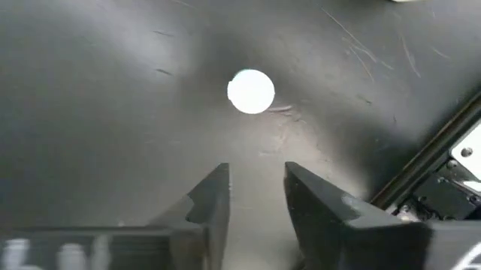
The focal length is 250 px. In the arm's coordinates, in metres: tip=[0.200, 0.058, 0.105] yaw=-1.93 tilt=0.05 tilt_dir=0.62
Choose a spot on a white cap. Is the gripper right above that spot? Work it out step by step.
White cap: pixel (251, 93)
Spot straight below the gripper: (256, 112)
Gap right in the picture ≈ -0.006 m
Gap up in the picture ≈ 0.027 m
Picture right, in the arm's axes = (cos(yaw), sin(yaw)) = (cos(-1.93), sin(-1.93)) = (-0.352, -0.936)
Picture up, in the arm's axes = (-sin(yaw), cos(yaw)) = (0.936, -0.352)
Move = gap right × picture right + gap up × picture up = -0.006 × (-0.352, -0.936) + 0.027 × (0.936, -0.352) = (0.027, -0.004) m
Goal = tip + move = (0.200, 0.058) + (0.027, -0.004) = (0.227, 0.054) m
Distance to move = √(0.027² + (-0.004)²) = 0.027 m
Lined up (within 0.02 m)? 0.027 ≥ 0.02, so no
